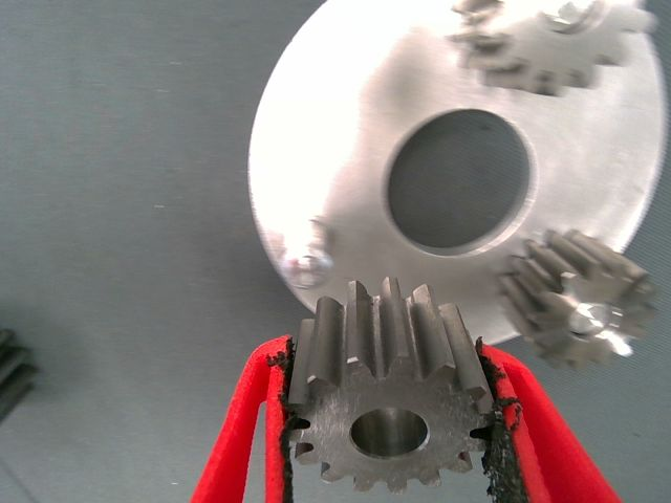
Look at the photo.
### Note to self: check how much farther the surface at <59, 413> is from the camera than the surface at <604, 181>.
1.6 inches

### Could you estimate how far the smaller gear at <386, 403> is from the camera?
3.0 inches

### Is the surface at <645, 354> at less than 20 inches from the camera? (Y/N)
Y

